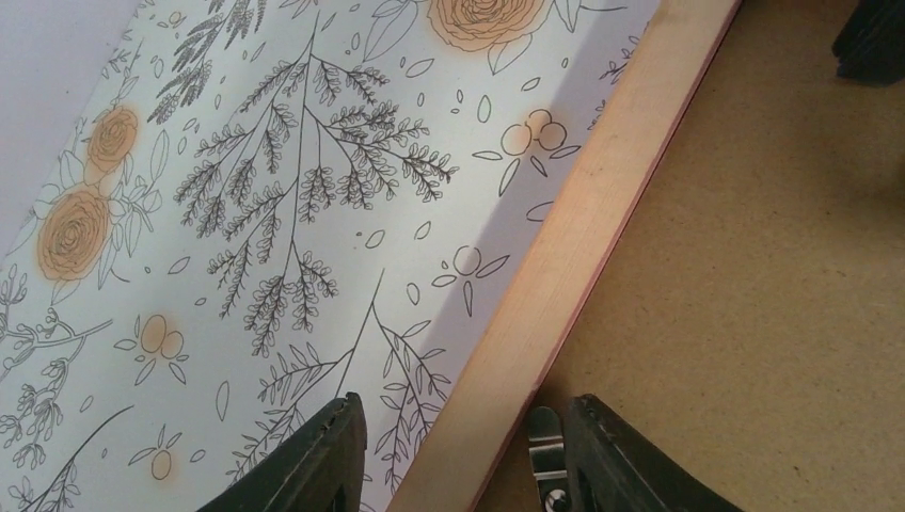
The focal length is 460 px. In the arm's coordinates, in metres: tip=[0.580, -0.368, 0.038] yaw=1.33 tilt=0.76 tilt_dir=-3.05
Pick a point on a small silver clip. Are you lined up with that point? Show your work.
Small silver clip: pixel (544, 449)
Where the gripper would land, going straight down: (467, 420)
Gap right in the picture ≈ 0.015 m
Gap up in the picture ≈ -0.007 m
Picture right, in the arm's axes = (cos(yaw), sin(yaw)) = (cos(1.33), sin(1.33)) = (0.238, 0.971)
Picture up, in the arm's axes = (-sin(yaw), cos(yaw)) = (-0.971, 0.238)
Move = gap right * picture right + gap up * picture up = 0.015 * (0.238, 0.971) + (-0.007) * (-0.971, 0.238) = (0.010, 0.013) m
New position = tip + move = (0.580, -0.368) + (0.010, 0.013) = (0.590, -0.355) m
Length of the move = sqrt(0.010^2 + 0.013^2) = 0.016 m
Lined up (within 0.02 m)? 0.016 < 0.02, so yes
